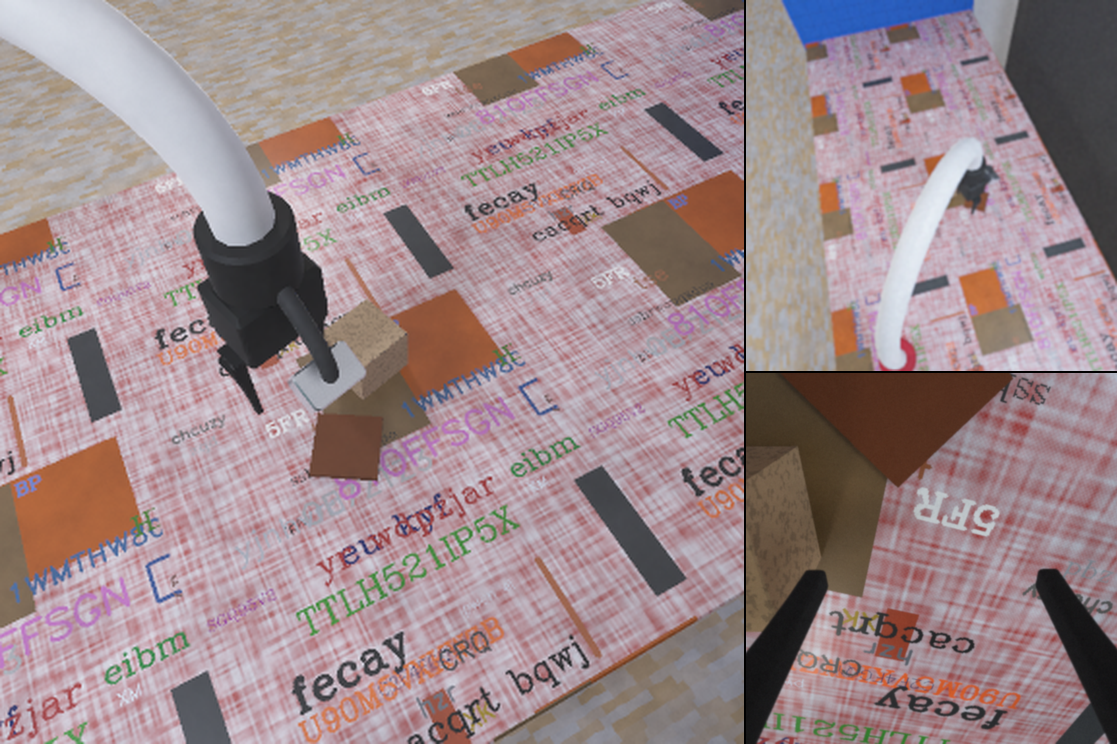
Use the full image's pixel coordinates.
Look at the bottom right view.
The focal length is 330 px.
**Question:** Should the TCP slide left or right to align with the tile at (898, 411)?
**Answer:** Left

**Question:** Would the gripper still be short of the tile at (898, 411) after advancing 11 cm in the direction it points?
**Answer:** Nope

